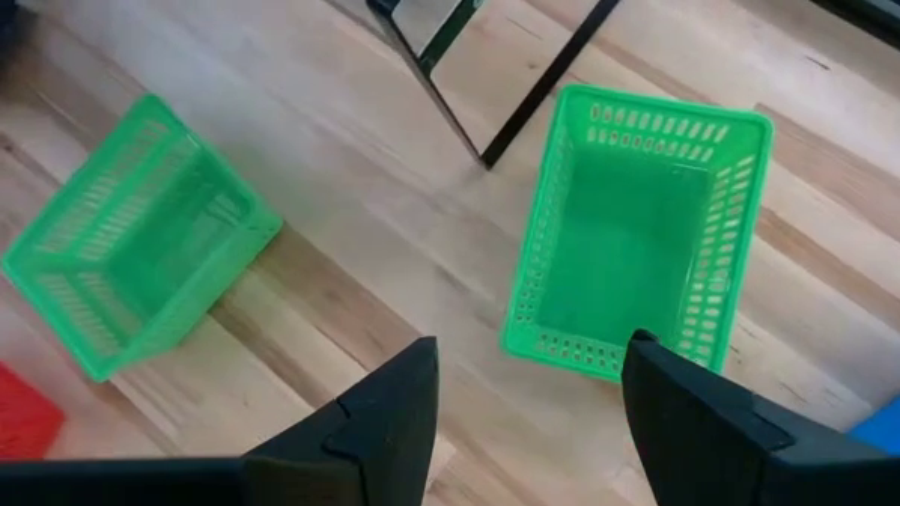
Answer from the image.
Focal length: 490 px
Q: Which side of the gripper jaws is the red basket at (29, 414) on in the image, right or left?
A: left
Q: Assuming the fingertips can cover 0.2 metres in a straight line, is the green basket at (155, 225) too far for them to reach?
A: Yes
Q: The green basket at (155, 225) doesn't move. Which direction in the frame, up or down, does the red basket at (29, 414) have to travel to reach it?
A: up
